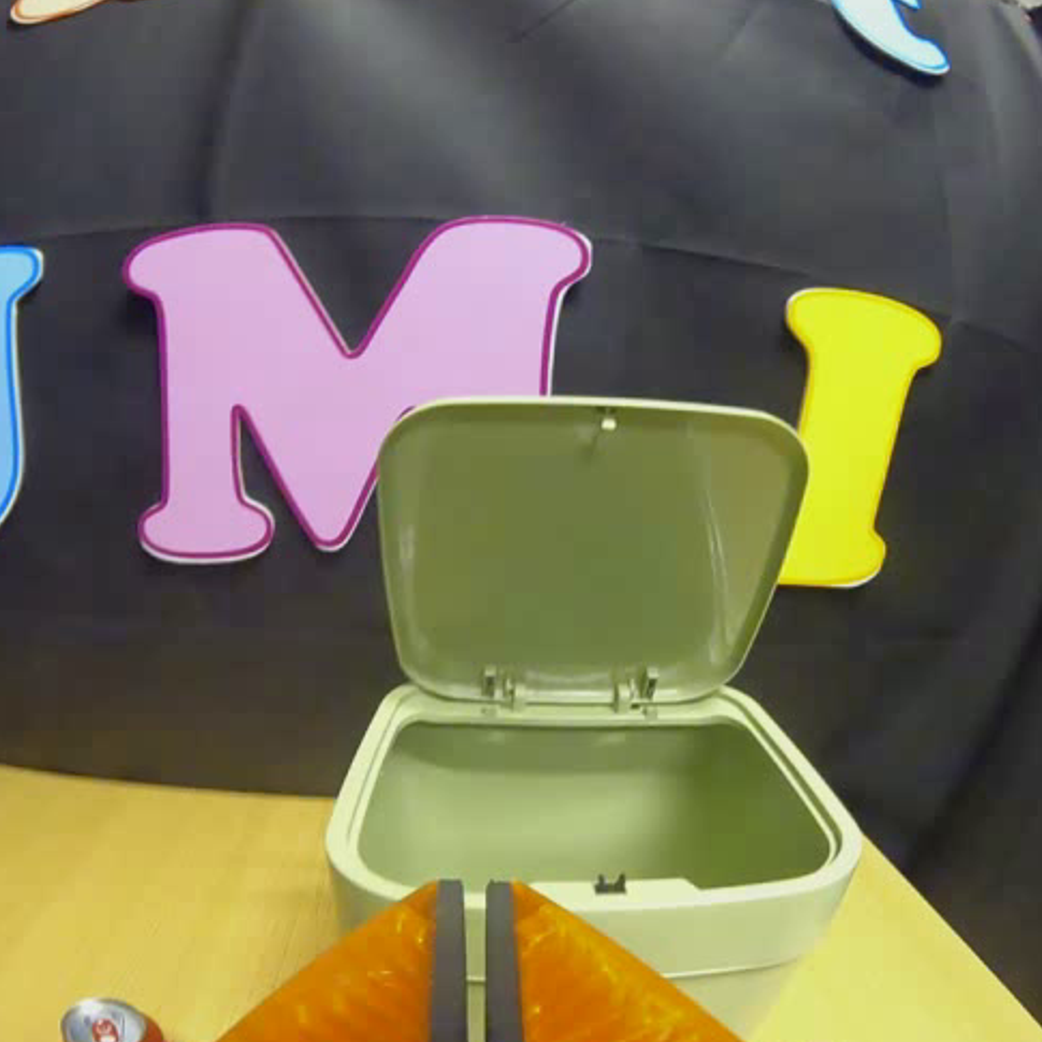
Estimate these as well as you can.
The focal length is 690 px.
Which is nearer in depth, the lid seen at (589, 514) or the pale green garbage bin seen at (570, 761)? lid
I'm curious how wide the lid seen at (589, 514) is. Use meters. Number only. 0.194
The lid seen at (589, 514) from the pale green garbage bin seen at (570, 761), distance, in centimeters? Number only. 16.4
